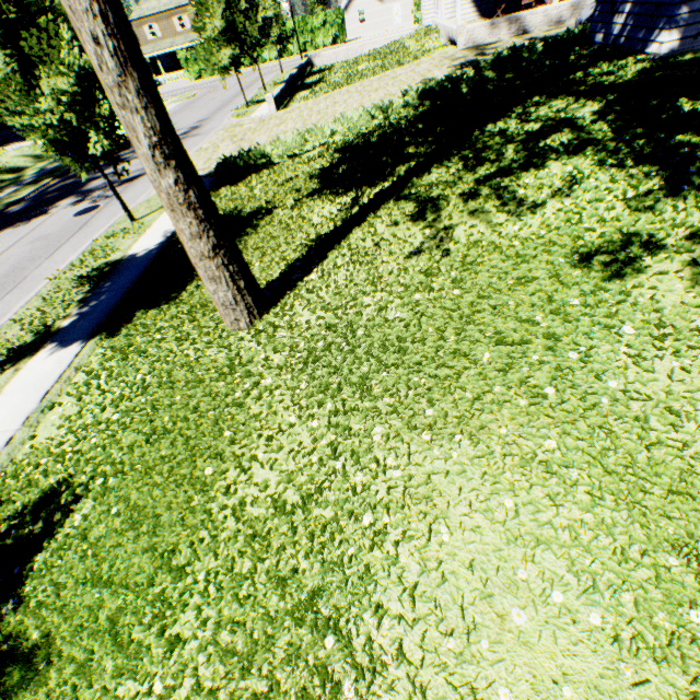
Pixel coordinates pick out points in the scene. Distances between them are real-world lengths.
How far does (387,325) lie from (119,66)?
4039 mm

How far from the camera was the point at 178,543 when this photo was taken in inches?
140

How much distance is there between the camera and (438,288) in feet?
16.7

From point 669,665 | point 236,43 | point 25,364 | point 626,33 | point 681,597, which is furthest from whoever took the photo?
point 236,43

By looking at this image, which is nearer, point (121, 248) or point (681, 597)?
point (681, 597)

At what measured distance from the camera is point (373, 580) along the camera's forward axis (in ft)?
9.09

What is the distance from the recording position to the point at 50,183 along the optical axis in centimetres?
1969

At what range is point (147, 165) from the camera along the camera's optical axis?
4262 millimetres

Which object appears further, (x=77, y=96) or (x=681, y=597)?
(x=77, y=96)

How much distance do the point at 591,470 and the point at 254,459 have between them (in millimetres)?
3288

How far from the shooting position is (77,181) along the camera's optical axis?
61.6 ft

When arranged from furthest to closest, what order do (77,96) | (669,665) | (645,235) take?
(77,96), (645,235), (669,665)

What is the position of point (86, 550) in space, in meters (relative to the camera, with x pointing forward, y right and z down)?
(3.89, -2.92, 2.23)

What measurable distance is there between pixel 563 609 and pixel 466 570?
25.4 inches

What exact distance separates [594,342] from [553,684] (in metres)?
2.89

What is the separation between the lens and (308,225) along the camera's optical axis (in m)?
7.90

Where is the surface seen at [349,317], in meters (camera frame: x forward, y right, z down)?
(5.19, -0.01, -0.48)

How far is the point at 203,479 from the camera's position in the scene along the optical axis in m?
4.02

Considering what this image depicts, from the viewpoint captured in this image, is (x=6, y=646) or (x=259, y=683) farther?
(x=6, y=646)

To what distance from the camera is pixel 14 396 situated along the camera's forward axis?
6.45 metres

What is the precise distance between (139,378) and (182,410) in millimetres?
1451

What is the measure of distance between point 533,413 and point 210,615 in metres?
3.43

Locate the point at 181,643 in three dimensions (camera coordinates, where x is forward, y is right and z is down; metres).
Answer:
(2.96, -1.43, 2.48)
